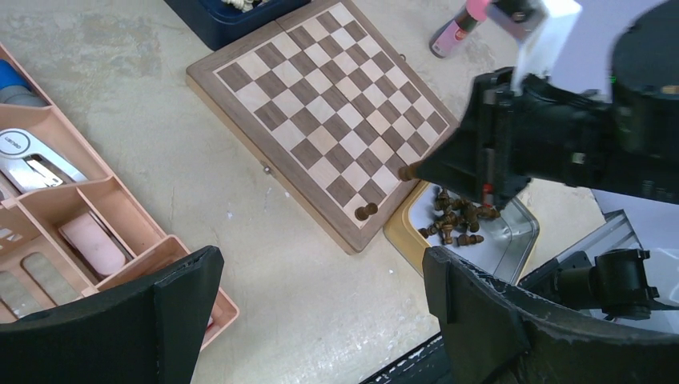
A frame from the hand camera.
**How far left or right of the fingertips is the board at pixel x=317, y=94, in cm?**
2.7 cm to the left

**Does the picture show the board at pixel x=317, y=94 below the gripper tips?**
no

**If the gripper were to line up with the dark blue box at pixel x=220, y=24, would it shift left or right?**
left

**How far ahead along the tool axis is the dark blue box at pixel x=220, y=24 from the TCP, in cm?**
~32.3 cm

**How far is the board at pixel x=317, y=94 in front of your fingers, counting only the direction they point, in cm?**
~31.6 cm

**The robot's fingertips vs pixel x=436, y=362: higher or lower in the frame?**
higher

